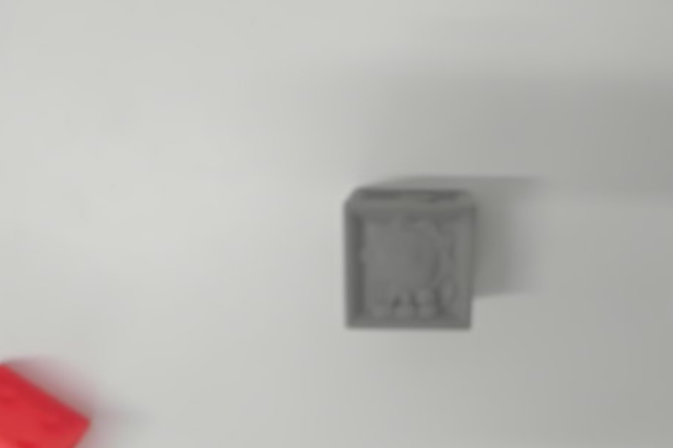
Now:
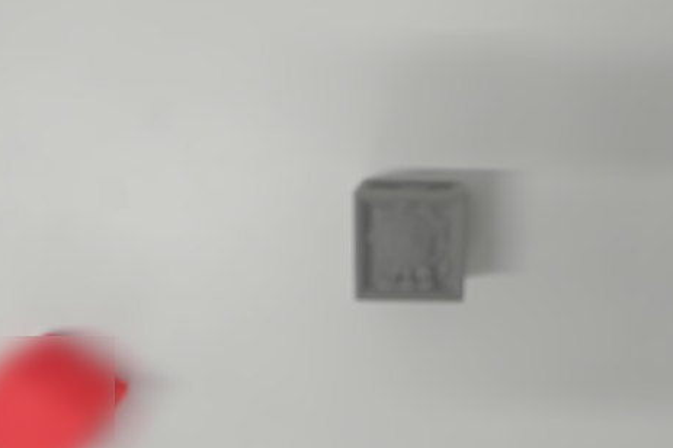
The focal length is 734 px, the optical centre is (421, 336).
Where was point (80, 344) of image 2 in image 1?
[35, 374]
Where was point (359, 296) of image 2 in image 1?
[351, 322]
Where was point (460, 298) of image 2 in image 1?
[466, 326]
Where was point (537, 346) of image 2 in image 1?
[552, 378]
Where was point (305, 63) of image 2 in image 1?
[290, 56]
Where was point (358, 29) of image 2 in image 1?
[350, 18]
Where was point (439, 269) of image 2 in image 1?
[443, 293]
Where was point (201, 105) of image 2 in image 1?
[171, 104]
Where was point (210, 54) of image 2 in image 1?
[180, 46]
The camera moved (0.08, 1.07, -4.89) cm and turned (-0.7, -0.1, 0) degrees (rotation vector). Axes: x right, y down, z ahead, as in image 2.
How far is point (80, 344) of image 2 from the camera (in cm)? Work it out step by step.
In image 1: (35, 374)
Lens distortion: small
With the camera's turn undone = (35, 374) rotated by (0.7, 0.1, 0) degrees = (37, 365)
Disparity in x = 37 − 80 = -43 px
Pixels from centre = 37 − 421 = -384 px
Depth = (focal length × move right − pixels from centre × move ahead) ÷ disparity = (734 × 0.08 − (-384) × (-4.89)) ÷ (-43) = (58.72 − 1877.76) ÷ (-43) = -1819.04 ÷ (-43) = 42.3 cm
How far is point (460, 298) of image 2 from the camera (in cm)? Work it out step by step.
In image 1: (466, 326)
Lens distortion: small
With the camera's turn undone = (466, 326) rotated by (0.7, 0.1, 0) degrees = (467, 317)
Disparity in y = 317 − 298 = 19 px
Pixels from centre = 317 − 336 = -19 px
Depth = (focal length × move down − pixels from centre × move ahead) ÷ disparity = (734 × 1.07 − (-19) × (-4.89)) ÷ 19 = (785.38 − 92.91) ÷ 19 = 692.47 ÷ 19 = 36.4 cm
